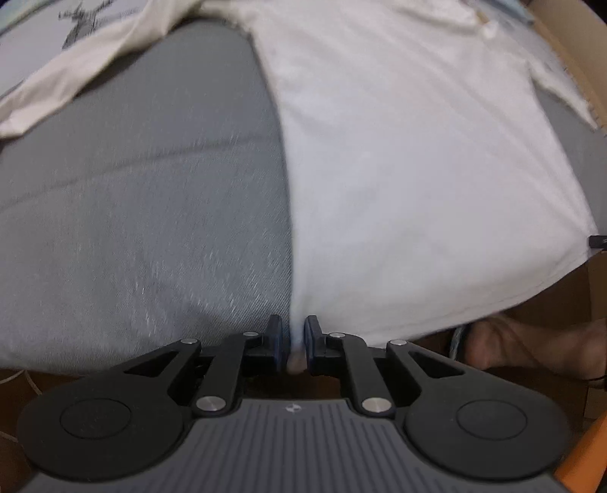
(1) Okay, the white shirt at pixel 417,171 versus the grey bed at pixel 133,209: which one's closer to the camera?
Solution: The grey bed
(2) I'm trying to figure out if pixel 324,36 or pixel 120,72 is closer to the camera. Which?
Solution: Pixel 120,72
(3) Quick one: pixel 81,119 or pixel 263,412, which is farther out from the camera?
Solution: Pixel 81,119
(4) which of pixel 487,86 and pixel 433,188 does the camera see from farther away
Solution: Pixel 487,86
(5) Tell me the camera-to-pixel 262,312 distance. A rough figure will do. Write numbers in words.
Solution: Sixteen centimetres
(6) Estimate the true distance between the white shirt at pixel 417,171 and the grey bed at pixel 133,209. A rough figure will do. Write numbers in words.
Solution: Twenty centimetres
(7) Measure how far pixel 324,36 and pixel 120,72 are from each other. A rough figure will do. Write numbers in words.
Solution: Twenty centimetres
